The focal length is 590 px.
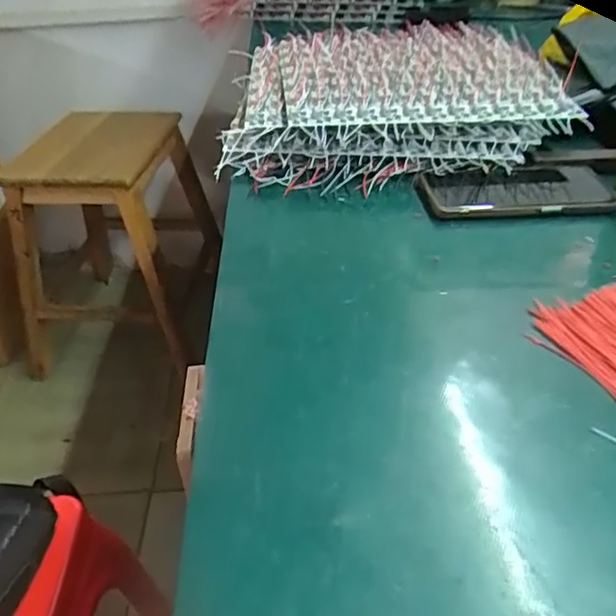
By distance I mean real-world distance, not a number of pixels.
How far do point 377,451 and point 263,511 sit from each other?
0.227 feet

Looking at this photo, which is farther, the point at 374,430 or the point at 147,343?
the point at 147,343

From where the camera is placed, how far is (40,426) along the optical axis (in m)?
1.247

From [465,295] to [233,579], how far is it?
0.257m

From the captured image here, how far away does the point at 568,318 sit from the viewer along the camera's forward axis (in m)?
0.395

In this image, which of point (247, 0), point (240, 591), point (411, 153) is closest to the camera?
point (240, 591)

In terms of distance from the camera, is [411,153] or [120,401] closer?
[411,153]

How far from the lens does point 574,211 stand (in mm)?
513

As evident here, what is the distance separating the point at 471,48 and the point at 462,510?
0.585 m

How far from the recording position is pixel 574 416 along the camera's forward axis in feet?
1.100

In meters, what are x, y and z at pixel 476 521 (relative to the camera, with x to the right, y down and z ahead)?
(0.080, 0.102, 0.283)

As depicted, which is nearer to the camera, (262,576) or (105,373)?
(262,576)

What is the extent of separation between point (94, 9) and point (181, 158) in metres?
0.353

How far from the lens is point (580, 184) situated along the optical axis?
59.4cm

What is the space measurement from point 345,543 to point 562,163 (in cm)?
45.0

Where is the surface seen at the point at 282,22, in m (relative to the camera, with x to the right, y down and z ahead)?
(-0.048, -0.531, 1.104)

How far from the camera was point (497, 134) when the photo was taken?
575 millimetres

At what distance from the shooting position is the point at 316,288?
43.3cm

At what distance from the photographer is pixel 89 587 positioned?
0.686 metres

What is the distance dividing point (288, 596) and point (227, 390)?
127mm

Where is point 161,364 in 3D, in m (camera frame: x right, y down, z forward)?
(-0.326, 0.127, 1.322)

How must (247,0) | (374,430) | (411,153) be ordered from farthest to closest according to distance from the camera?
(247,0)
(411,153)
(374,430)

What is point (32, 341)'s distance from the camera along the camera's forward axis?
1338mm
